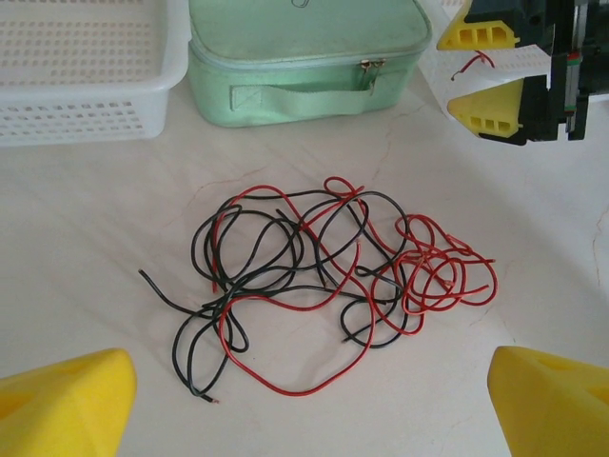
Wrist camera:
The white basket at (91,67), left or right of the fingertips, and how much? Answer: left 238 mm
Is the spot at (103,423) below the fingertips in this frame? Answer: yes
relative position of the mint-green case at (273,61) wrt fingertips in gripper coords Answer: left 32 mm, then up 62 mm, then forward 302 mm
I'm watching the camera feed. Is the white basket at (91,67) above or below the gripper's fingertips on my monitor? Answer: above
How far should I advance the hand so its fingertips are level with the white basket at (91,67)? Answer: 372 mm
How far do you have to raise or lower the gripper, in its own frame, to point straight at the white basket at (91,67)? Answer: up 55 mm
